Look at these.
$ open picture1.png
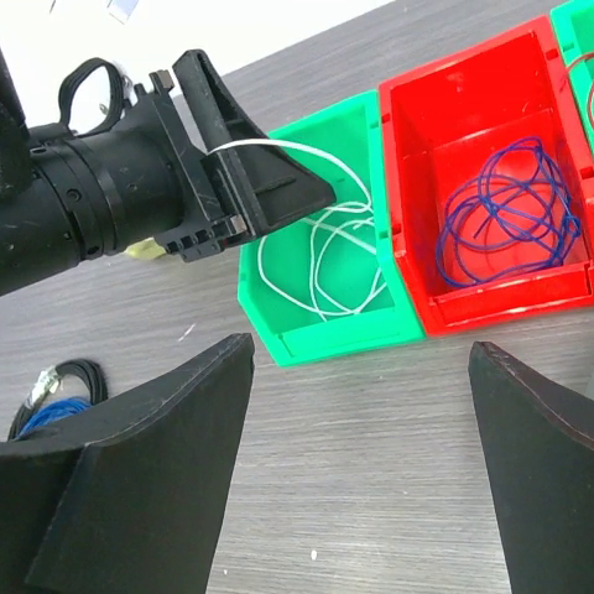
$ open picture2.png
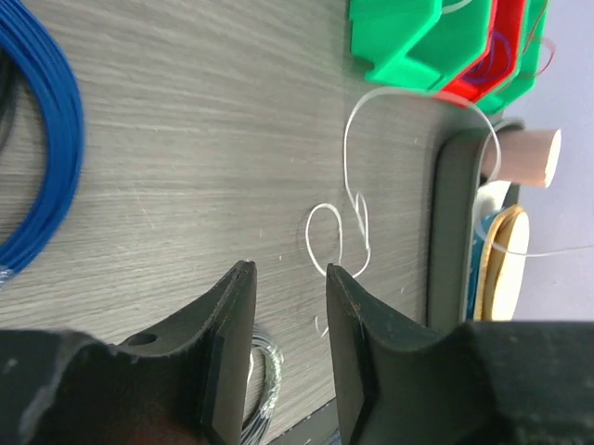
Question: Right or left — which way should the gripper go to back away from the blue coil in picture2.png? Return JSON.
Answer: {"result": "right"}

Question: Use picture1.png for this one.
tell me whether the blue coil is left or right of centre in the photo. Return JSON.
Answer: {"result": "right"}

